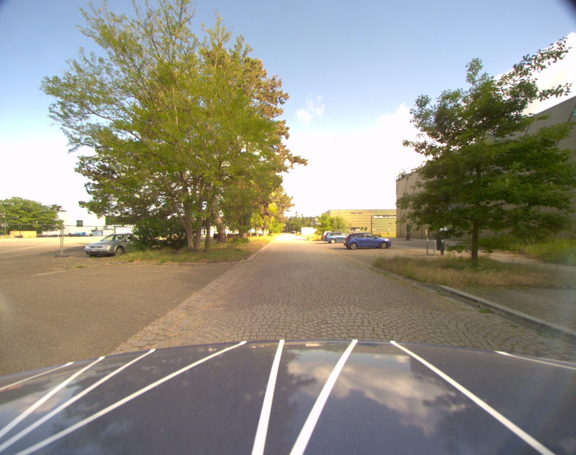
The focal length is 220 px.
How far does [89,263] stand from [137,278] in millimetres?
6651

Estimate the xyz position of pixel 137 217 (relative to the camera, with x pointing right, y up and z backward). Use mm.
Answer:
(-12591, 802, -17623)

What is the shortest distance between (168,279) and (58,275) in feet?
17.0

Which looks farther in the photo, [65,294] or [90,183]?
[90,183]

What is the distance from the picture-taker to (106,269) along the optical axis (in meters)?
9.71

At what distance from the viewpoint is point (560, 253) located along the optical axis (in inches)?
370

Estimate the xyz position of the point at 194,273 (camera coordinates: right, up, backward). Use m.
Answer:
(-3.86, -1.89, -8.69)

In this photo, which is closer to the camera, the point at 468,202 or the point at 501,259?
the point at 468,202

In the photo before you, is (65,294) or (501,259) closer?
(65,294)

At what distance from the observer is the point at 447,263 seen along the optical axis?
988cm

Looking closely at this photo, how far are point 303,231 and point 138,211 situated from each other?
6222 centimetres

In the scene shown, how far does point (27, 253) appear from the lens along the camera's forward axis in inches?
656

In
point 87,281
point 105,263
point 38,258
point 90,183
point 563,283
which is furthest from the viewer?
point 90,183

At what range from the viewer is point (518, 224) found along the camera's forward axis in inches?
277

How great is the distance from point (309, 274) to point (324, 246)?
16.6m

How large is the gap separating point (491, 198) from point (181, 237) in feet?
48.7

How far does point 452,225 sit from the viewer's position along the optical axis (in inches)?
335

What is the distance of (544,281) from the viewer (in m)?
5.95

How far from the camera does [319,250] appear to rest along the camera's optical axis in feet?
60.4

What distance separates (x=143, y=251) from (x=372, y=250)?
17312 mm

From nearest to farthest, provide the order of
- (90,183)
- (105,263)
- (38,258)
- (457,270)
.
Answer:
(457,270) < (105,263) < (38,258) < (90,183)

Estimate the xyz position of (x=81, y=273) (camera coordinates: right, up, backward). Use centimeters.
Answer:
(-880, -195, -889)

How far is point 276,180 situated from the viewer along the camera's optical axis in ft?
31.5
